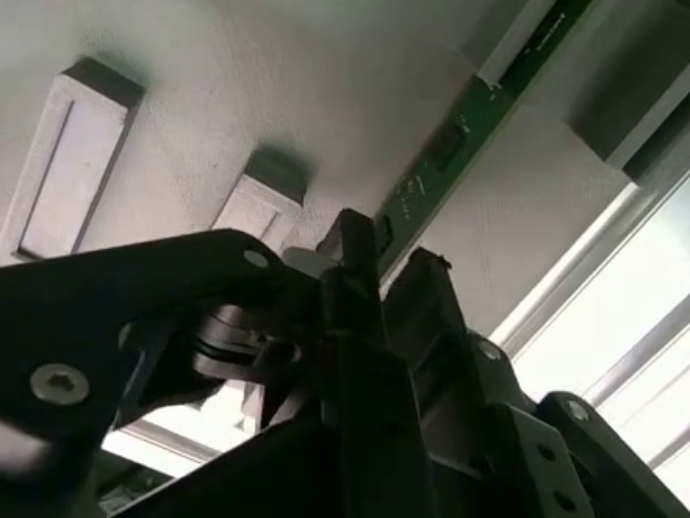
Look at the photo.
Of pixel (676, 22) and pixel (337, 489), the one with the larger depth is pixel (676, 22).
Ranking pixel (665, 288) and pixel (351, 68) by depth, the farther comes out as pixel (665, 288).
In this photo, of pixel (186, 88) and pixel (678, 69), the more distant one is pixel (186, 88).
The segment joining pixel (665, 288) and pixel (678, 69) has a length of 83 mm.
